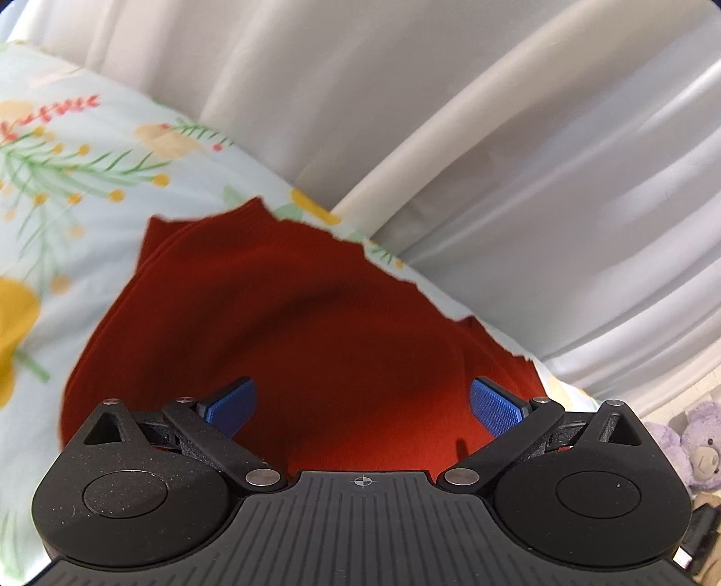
So how far away from us is the spot at (111,331) in this picture? Reply in plain English.
Somewhere near 12.6 centimeters.
I need to know which of the spot at (171,250) and the spot at (107,347) is farther from the camera. Reply in plain English.
The spot at (171,250), it's more distant.
Tell me how much more distant the spot at (337,152) is than the spot at (282,298). Reply in plain English.
It's 10.1 centimeters farther away.
How far are the spot at (107,347) and the spot at (337,152) from each other? Reply in plain English.
About 27.2 centimeters, straight-line.
Estimate the camera's range to the spot at (315,318). Reply in plain English.
22.2 centimeters or so.
Find the depth of the spot at (239,406). Reply in plain English.
Approximately 11.4 centimeters.
